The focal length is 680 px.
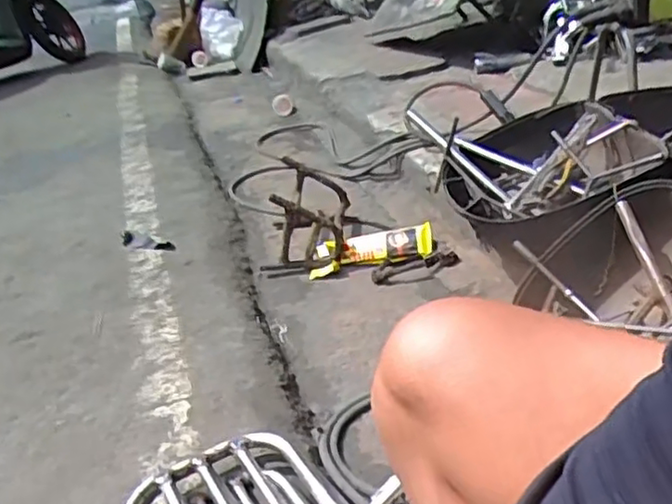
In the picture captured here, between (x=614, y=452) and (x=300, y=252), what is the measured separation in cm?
147.9

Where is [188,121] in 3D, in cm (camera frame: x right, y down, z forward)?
(-62.1, -55.0, 288.1)

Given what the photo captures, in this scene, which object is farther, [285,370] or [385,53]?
[385,53]

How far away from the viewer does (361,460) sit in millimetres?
1075

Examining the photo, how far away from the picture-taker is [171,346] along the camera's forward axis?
133.1cm

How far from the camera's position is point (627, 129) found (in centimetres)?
127.8

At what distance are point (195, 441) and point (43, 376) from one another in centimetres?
41.1

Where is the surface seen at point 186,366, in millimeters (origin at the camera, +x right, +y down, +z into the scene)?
(-279, 214, 1278)

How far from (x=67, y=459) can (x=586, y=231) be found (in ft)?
2.995

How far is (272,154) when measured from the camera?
240.3 centimetres

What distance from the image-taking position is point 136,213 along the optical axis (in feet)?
6.272

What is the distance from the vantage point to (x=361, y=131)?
2386mm

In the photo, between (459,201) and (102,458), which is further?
(459,201)

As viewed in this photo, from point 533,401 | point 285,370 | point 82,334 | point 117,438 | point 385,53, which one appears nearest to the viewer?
point 533,401

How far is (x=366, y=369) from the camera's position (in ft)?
4.189

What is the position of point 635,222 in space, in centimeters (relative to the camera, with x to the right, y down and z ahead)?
(47.7, -4.7, 105.8)

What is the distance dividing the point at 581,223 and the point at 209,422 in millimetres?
691

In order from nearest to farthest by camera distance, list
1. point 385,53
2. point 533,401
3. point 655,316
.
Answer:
1. point 533,401
2. point 655,316
3. point 385,53

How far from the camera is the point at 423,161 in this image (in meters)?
1.775

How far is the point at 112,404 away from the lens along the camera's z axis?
1.197 meters

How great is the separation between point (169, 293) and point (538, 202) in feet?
2.665

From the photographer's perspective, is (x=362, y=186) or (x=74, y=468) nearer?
(x=74, y=468)

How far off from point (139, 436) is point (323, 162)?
1319 millimetres
